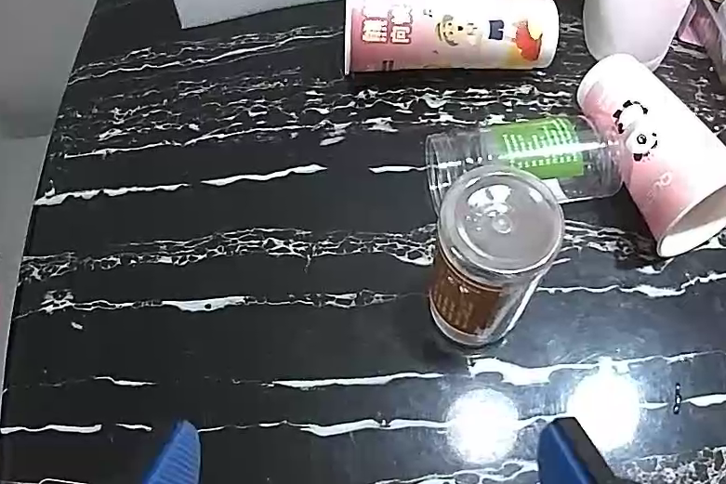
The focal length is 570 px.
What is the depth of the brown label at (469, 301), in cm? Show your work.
Physical size ≈ 4.1 cm
Endpoints: (433, 275), (494, 319)
Apparent size = √((494 - 433)² + (319 - 275)²) = 75 px
Distance from the camera = focal length × physical size / apparent size = 570 × 4.1 / 75 = 31.2 cm
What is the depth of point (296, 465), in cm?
33.3
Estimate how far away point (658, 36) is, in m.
0.40
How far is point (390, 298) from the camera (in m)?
0.38
